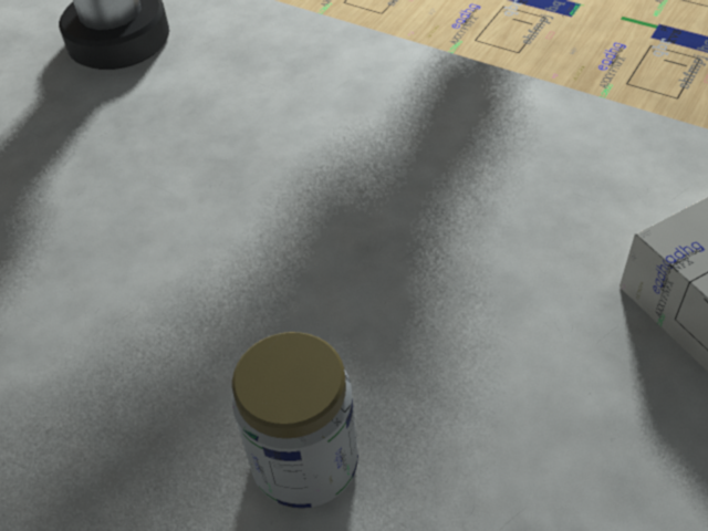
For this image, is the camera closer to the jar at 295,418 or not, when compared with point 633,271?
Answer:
yes
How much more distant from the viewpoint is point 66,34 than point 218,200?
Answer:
11.7 centimetres
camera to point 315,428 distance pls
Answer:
47.1 centimetres
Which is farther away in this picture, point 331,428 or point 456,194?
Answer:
point 456,194
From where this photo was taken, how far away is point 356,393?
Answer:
59.3 centimetres
